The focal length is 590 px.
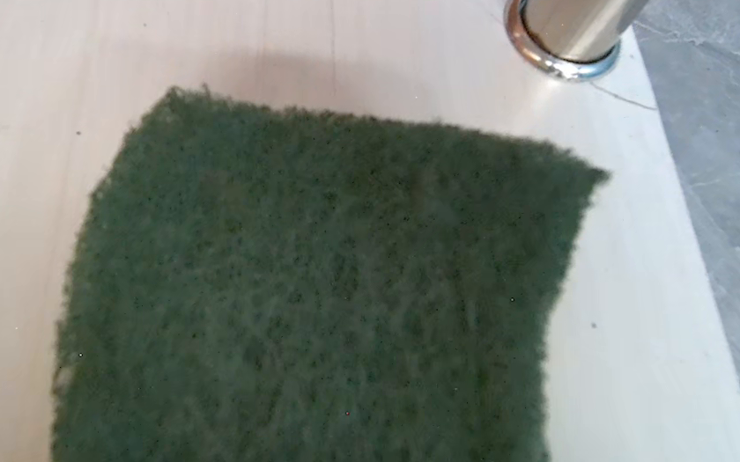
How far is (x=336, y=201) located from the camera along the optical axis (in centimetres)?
8.4

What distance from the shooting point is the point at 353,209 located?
0.084 metres

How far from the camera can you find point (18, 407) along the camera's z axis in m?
0.103

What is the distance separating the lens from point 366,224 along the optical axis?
0.083 metres

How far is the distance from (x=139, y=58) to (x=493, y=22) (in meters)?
0.092

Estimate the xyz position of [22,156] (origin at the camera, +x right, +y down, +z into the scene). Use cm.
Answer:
(-7.6, -1.5, 12.0)

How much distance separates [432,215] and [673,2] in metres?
0.245

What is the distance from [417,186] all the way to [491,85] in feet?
0.245

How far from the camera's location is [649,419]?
0.126m

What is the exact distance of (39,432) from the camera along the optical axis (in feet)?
0.334

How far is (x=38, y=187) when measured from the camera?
0.389ft

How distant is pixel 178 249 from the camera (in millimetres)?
79

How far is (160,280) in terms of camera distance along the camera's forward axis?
0.078 metres

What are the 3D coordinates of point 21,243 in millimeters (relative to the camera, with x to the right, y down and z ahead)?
(-71, 2, 114)

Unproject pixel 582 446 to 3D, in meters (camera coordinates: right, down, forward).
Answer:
(0.040, 0.039, 0.121)

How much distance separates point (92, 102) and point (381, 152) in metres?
0.079

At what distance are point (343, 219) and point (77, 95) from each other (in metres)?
0.082
